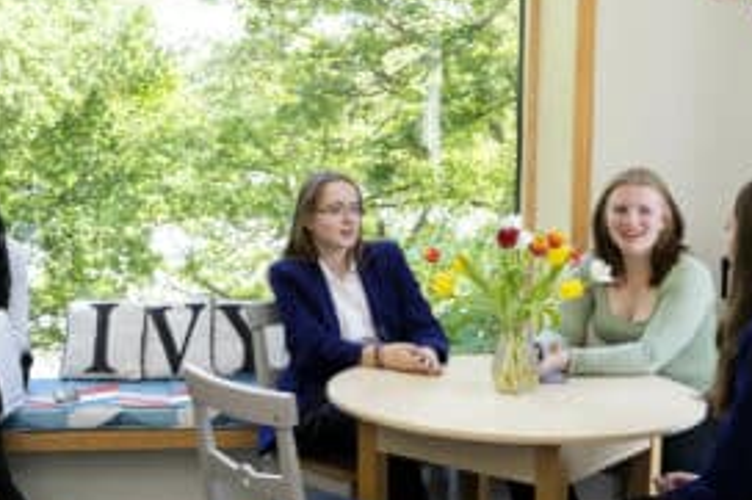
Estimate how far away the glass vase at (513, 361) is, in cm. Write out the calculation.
Endpoints: (516, 330), (516, 394)
Actual size ≈ 14.6 cm
Apparent size = 394 - 330 = 64 px
Focal length ≈ 1360 px
Distance from the camera = focal length · actual size / apparent size = 1360 · 14.6 / 64 = 310.2 cm
